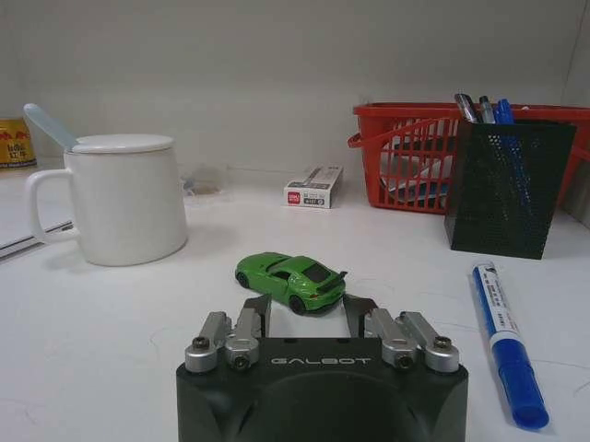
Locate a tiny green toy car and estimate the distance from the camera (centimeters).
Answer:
(292, 282), 22.8 centimeters

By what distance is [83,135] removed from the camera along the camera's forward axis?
29.13 inches

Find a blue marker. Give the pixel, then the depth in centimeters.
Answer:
[502,331], 18.6 centimeters

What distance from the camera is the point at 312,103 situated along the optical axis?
1.889ft

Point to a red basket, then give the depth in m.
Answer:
(415,153), 0.384 m

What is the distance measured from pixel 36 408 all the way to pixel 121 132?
648 mm

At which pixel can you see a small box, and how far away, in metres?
(313,187), 0.437 metres

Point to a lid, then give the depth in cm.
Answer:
(123, 144), 27.0 cm

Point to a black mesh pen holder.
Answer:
(506, 189)

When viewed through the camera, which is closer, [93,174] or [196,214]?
[93,174]

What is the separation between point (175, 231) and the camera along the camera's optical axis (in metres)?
0.310

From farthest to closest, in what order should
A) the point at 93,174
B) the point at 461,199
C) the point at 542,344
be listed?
1. the point at 461,199
2. the point at 93,174
3. the point at 542,344

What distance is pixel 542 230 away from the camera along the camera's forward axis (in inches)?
11.50

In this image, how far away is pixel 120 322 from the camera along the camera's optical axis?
0.720 ft

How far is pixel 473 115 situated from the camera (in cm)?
33.2

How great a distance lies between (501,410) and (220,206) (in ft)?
1.153

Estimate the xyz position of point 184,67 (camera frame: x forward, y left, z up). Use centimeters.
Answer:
(62.2, 18.4, 27.1)

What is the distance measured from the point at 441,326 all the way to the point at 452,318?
0.012 m

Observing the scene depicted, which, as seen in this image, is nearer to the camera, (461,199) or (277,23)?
(461,199)

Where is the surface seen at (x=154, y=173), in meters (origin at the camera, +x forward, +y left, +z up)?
(0.283, 0.107, 0.039)

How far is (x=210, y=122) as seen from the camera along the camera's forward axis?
643 millimetres

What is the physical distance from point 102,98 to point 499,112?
2.240 feet

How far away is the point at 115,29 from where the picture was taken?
2.096 feet
